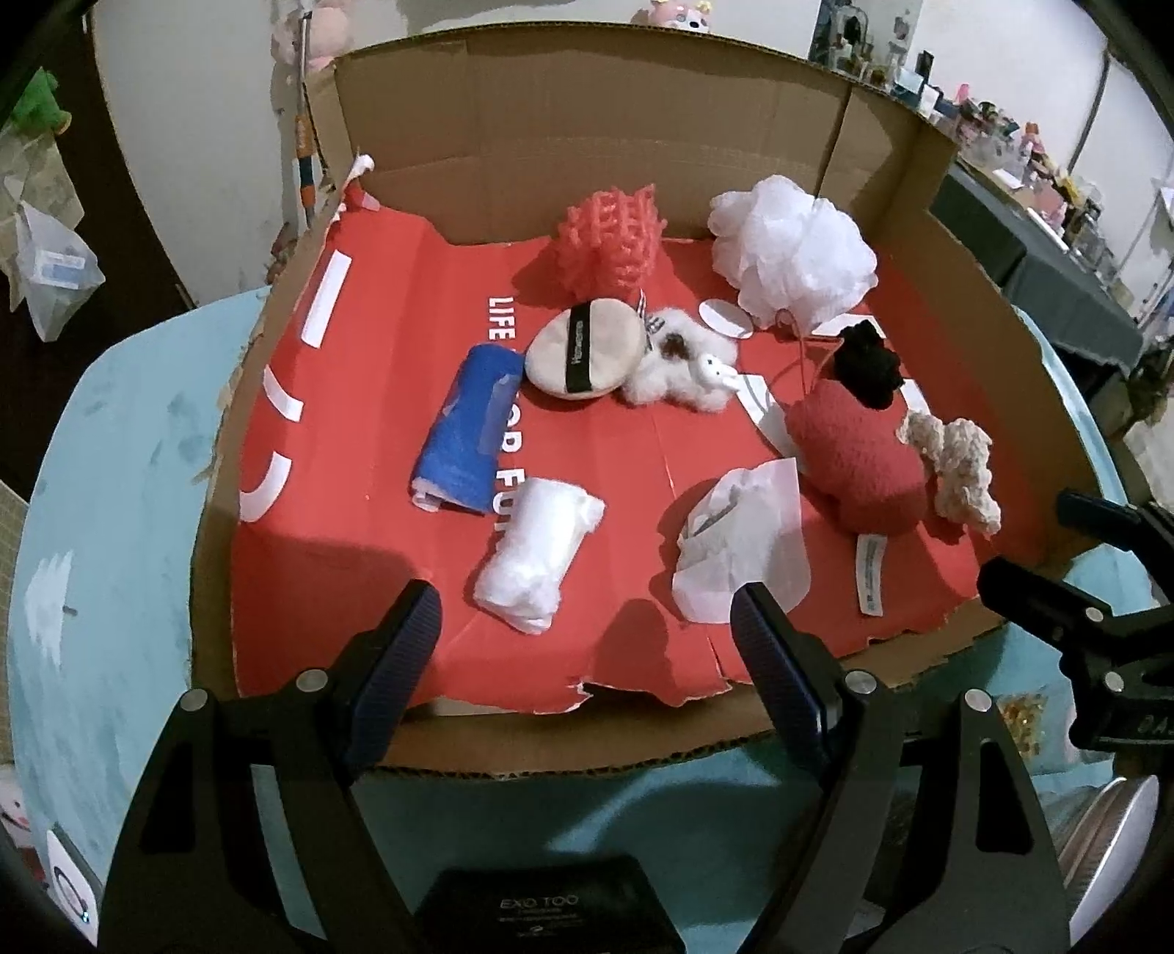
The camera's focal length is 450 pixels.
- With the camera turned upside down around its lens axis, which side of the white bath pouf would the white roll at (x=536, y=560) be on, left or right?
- right
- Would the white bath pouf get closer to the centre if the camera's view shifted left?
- no
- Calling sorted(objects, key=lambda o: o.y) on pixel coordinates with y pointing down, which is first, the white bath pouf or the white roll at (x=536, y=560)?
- the white bath pouf
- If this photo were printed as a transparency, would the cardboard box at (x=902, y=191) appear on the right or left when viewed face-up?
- right
